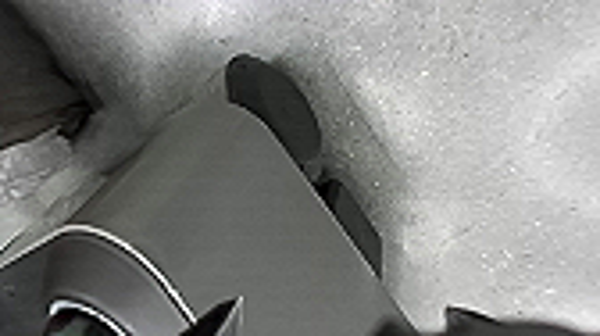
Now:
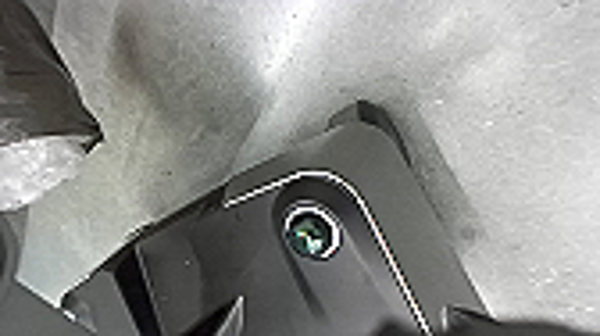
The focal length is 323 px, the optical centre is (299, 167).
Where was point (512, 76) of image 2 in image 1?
[453, 1]
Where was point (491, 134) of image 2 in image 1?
[428, 88]
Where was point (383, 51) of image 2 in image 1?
out of view
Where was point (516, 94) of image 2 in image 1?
[460, 28]
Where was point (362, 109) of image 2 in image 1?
[236, 71]
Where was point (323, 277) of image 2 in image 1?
out of view
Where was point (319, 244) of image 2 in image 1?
out of view
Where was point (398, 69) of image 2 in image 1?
[294, 3]
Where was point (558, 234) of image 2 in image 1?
[517, 210]
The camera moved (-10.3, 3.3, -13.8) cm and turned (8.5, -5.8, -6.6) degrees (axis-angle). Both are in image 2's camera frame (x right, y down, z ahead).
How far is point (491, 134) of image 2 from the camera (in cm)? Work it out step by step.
Same point in image 1: (428, 88)
Lens distortion: small
With the camera's turn undone = (428, 88) rotated by (-8.5, 5.8, 6.6) degrees = (470, 152)
Disparity in x = 470 - 491 = -21 px
Pixels from centre = 470 - 299 = 171 px
Depth = (focal length · move right - pixels from centre · move ahead) / disparity = (323 · (-10.3) - 171 · (-13.8)) / (-21) = (-3326.9 - (-2359.8)) / (-21) = -967.1 / (-21) = 46.1 cm
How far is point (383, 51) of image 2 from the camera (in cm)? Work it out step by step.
Same point in image 1: out of view, so can't triangulate
Estimated depth ≈ 48.6 cm
